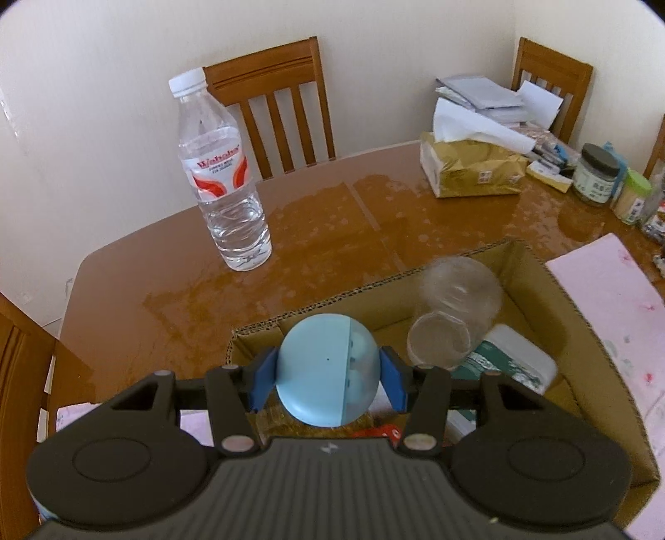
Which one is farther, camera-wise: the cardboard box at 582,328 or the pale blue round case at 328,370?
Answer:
the cardboard box
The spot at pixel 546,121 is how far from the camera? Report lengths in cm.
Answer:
roughly 86.5 centimetres
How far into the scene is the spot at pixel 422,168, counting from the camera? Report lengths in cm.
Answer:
roughly 43.2 centimetres
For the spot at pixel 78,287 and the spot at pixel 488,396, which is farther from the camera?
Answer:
the spot at pixel 78,287
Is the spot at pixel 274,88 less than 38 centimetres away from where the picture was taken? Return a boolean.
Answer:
false
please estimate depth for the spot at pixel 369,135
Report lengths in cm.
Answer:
roughly 114.4 centimetres
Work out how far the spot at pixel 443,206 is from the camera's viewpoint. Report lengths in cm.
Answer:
roughly 37.4 centimetres
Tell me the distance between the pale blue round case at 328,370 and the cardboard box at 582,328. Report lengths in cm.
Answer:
roughly 19.3 centimetres
